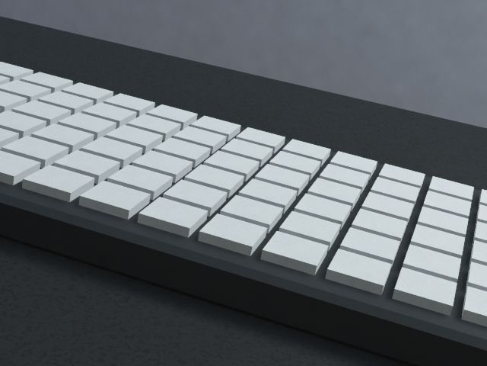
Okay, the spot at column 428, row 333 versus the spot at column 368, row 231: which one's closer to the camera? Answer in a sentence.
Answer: In the depth comparison of the spot at column 428, row 333 and the spot at column 368, row 231, the closer one is the spot at column 428, row 333.
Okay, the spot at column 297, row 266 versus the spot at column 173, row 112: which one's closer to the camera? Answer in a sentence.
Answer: In the depth comparison of the spot at column 297, row 266 and the spot at column 173, row 112, the closer one is the spot at column 297, row 266.
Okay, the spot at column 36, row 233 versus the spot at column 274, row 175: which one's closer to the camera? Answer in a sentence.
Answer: In the depth comparison of the spot at column 36, row 233 and the spot at column 274, row 175, the closer one is the spot at column 36, row 233.
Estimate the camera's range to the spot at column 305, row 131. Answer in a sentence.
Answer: The distance between the camera and the spot at column 305, row 131 comes out to 42.8 cm.
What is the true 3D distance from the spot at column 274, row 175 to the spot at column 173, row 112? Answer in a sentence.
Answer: The spot at column 173, row 112 lies at a distance from the spot at column 274, row 175 of about 6.9 cm.
